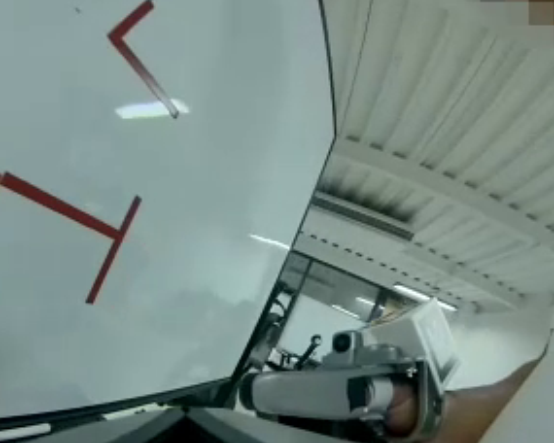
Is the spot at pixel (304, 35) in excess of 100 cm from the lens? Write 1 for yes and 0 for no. 0
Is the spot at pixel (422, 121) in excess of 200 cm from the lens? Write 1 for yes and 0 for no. 1
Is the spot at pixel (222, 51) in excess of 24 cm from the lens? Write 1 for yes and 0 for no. 1
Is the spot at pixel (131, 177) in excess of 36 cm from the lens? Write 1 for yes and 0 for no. 0
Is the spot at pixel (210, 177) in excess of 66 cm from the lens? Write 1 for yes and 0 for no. 0
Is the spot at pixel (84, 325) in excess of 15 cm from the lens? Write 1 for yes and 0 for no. 1
